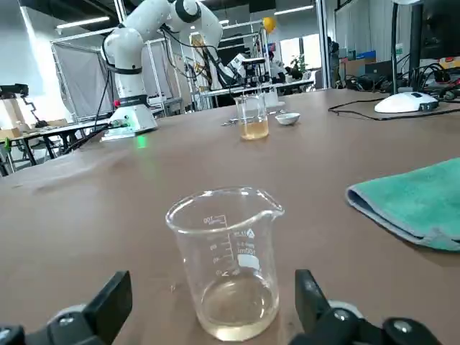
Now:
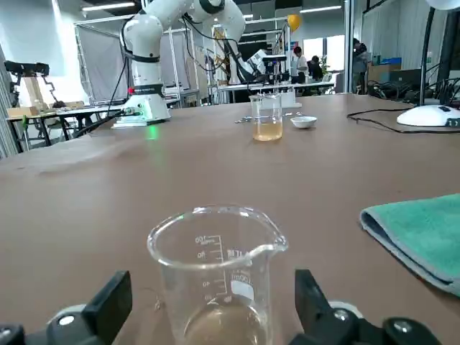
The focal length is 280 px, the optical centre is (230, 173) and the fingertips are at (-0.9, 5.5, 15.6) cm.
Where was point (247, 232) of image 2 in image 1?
[248, 208]
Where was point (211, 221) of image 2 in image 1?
[217, 203]
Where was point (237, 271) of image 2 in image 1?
[242, 244]
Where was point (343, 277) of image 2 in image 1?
[335, 246]
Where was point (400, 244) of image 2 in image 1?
[382, 213]
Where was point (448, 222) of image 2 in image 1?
[422, 189]
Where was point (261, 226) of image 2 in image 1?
[261, 200]
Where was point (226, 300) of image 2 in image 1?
[235, 273]
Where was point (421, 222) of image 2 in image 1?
[399, 192]
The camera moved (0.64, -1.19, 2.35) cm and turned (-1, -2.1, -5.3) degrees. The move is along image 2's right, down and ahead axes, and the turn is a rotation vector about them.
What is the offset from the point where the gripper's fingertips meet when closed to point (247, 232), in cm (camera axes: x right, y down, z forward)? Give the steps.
Match in image 1: (248, 208)
Lens distortion: small
With the camera's turn undone = (248, 208) rotated by (1, 2.1, 5.3) degrees = (255, 205)
Parallax in y = 205 - 232 = -27 px
Pixels from centre = 205 - 173 = 32 px
Depth = (focal length * move down - pixels from centre * move ahead) / parallax = (280 * (-1.19) - 32 * 2.35) / (-27) = (-333.2 - 75.2) / (-27) = -408.4 / (-27) = 15.1 cm
Right of the camera = (x - centre x) * depth / focal length = (247 - 230) * 15.1 / 280 = 0.9 cm
Down from the camera = (y - centre y) * depth / focal length = (232 - 173) * 15.1 / 280 = 3.2 cm
From the fingertips = (right, down, depth) - fingertips = (0.9, 3.2, 15.1) - (-0.9, 5.5, 15.6) = (1.8, -2.3, -0.5) cm
Would closing now pinch that exact spot? no
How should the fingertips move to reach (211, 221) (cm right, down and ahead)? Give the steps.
Match in image 1: (217, 203)
Lens distortion: small
With the camera's turn undone = (217, 203) rotated by (1, 2.1, 5.3) degrees = (225, 197)
Parallax in y = 197 - 221 = -24 px
Pixels from centre = 197 - 173 = 24 px
Depth = (focal length * move down - pixels from centre * move ahead) / parallax = (280 * (-1.19) - 24 * 2.35) / (-24) = (-333.2 - 56.4) / (-24) = -389.6 / (-24) = 16.2 cm
Right of the camera = (x - centre x) * depth / focal length = (211 - 230) * 16.2 / 280 = -1.1 cm
Down from the camera = (y - centre y) * depth / focal length = (221 - 173) * 16.2 / 280 = 2.8 cm
From the fingertips = (right, down, depth) - fingertips = (-1.1, 2.8, 16.2) - (-0.9, 5.5, 15.6) = (-0.2, -2.7, 0.6) cm
Would closing now pinch that exact spot? no
